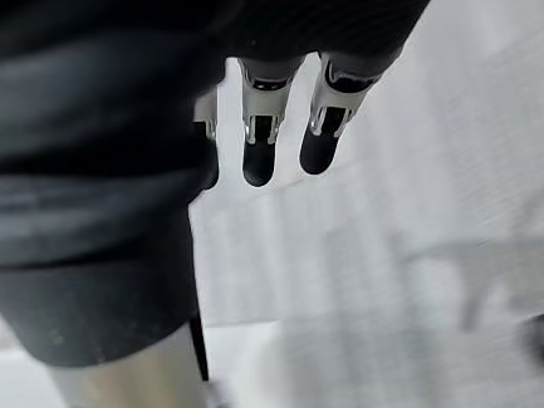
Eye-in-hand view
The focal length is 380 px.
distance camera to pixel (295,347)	605 mm.
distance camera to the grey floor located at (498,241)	486 mm.
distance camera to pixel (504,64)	515 mm.
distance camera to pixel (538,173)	478 mm.
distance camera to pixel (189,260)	63 mm.
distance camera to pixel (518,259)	472 mm.
